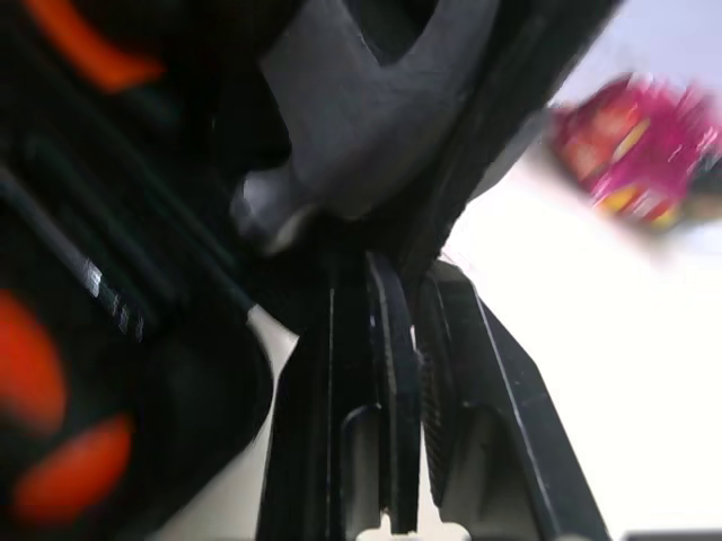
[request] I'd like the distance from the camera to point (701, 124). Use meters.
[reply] 0.328 meters
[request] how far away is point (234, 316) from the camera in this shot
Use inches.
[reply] 4.6 inches
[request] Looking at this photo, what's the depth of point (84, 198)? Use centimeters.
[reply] 11.7 centimeters
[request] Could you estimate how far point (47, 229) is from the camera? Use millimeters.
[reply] 112 millimeters
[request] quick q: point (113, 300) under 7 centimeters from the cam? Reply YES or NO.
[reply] NO
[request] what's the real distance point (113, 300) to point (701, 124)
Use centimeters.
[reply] 40.4 centimeters
